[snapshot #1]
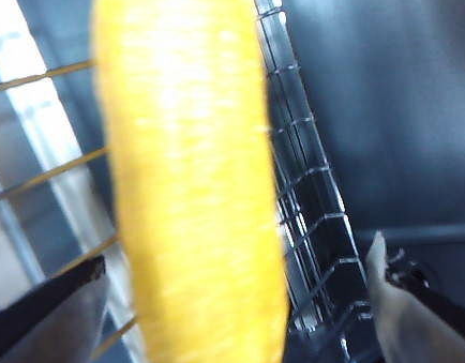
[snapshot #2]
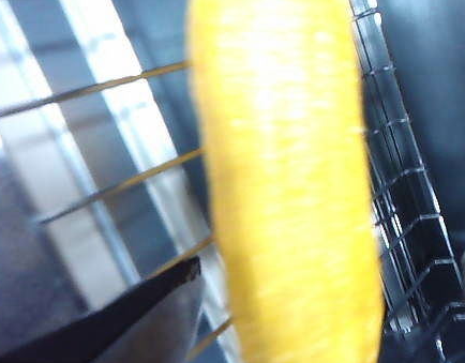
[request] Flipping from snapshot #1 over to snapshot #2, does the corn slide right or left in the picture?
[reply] right
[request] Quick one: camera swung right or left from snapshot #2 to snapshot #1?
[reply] right
